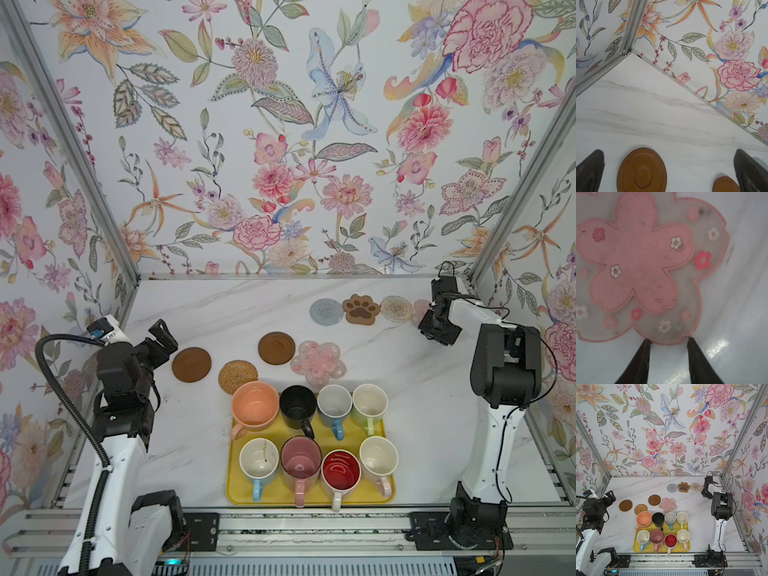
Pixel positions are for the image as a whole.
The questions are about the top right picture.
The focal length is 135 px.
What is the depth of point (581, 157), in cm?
26.6
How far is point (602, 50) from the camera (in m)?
0.461
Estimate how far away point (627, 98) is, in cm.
40.2
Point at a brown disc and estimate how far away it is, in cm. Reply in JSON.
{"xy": [642, 175], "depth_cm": 29.0}
